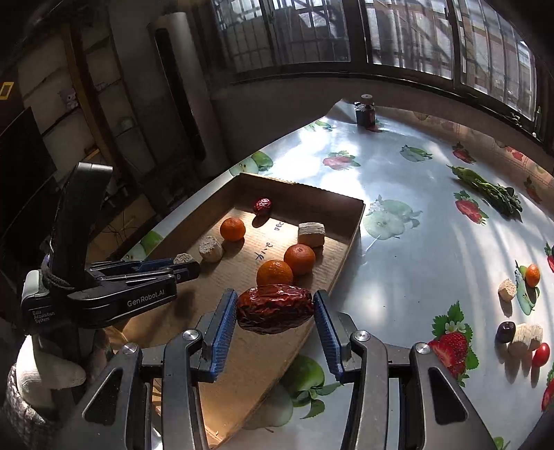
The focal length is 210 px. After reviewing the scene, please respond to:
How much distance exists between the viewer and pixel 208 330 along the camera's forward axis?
80 mm

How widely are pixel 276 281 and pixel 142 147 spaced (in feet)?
6.22

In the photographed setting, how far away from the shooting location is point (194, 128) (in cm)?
153.8

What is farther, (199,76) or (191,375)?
(199,76)

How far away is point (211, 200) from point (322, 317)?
0.25 meters

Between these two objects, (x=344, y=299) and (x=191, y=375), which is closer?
(x=191, y=375)

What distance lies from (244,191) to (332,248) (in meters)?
0.18

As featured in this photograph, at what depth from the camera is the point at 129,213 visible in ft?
4.42

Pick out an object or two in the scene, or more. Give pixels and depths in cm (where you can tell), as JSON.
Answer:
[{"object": "red tomato", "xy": [541, 353]}, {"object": "small dark jar", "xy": [365, 113], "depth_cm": 46.9}, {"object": "dark plum", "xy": [505, 331]}, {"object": "dark red date", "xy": [275, 308], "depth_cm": 10.8}]

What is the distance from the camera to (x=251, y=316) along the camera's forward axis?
0.11m

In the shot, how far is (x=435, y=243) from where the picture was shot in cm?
21.6

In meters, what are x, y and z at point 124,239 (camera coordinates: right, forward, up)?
(-1.161, 1.362, 0.000)

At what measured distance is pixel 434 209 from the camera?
25.3 centimetres

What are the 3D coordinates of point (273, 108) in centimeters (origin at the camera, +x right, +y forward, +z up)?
(-0.1, 139.3, 98.8)

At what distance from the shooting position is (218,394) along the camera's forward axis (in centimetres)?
14.9

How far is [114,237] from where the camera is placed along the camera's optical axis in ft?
4.22

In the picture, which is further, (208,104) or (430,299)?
(208,104)

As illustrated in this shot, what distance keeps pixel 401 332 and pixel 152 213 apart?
1.79 m
